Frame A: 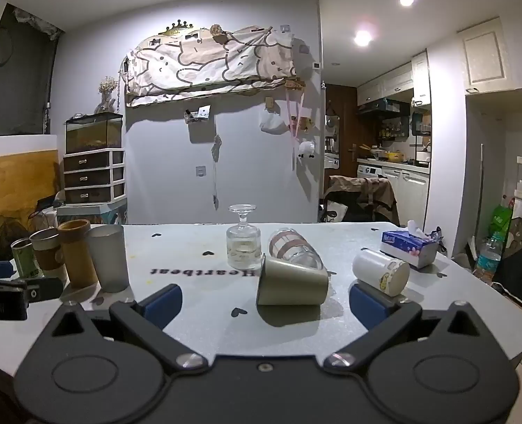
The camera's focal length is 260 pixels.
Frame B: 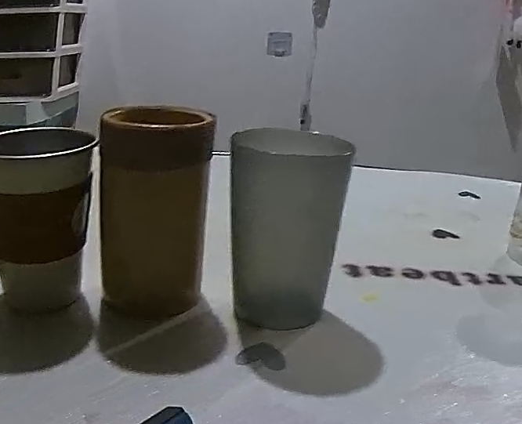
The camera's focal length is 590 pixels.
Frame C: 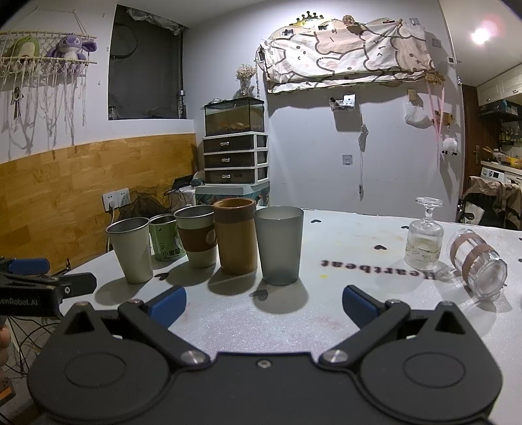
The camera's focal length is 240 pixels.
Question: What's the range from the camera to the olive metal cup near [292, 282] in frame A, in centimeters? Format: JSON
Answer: {"estimate_cm": 35.8}

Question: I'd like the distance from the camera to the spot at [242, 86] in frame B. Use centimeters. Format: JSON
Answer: {"estimate_cm": 133.4}

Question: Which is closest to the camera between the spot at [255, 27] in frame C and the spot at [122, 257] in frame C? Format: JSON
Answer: {"estimate": "spot at [122, 257] in frame C"}

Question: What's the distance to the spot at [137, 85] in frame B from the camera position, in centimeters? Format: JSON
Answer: {"estimate_cm": 133.6}

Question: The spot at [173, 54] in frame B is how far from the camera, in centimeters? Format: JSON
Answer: {"estimate_cm": 131.5}

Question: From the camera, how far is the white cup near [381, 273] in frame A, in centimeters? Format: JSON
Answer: {"estimate_cm": 39.1}

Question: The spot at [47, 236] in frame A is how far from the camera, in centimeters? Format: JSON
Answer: {"estimate_cm": 41.0}

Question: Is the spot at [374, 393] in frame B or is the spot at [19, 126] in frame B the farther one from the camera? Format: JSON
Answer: {"estimate": "spot at [19, 126] in frame B"}

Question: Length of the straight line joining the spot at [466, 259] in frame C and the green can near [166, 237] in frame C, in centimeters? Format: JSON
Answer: {"estimate_cm": 54.6}

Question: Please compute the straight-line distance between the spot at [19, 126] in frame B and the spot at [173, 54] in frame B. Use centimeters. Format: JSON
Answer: {"estimate_cm": 40.8}

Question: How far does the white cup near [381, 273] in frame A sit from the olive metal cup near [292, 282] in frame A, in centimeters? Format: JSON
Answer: {"estimate_cm": 15.9}

